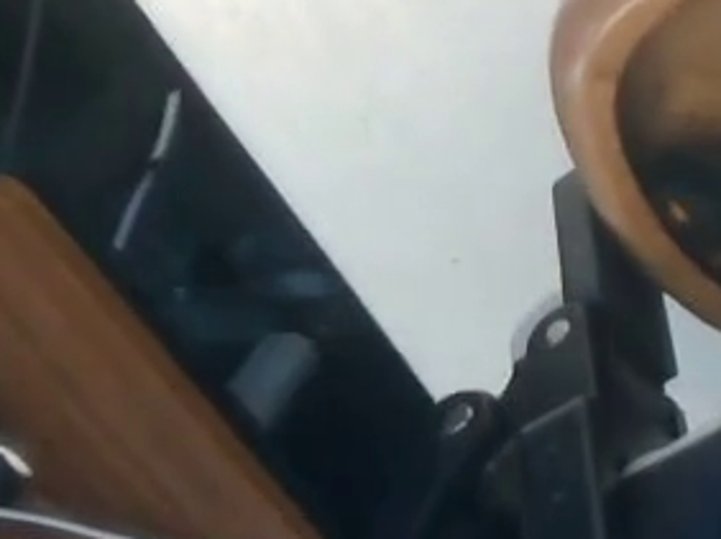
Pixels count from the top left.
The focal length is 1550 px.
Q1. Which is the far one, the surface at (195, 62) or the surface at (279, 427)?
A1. surface at (279, 427)

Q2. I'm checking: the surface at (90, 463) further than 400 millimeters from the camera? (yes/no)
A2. Yes.

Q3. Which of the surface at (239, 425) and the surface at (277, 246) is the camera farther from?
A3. surface at (239, 425)

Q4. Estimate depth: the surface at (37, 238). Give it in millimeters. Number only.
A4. 672

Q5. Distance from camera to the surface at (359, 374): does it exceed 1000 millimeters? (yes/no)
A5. No.

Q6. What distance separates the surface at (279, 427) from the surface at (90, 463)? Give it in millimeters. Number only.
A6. 136

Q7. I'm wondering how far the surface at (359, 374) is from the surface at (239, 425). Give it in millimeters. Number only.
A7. 115

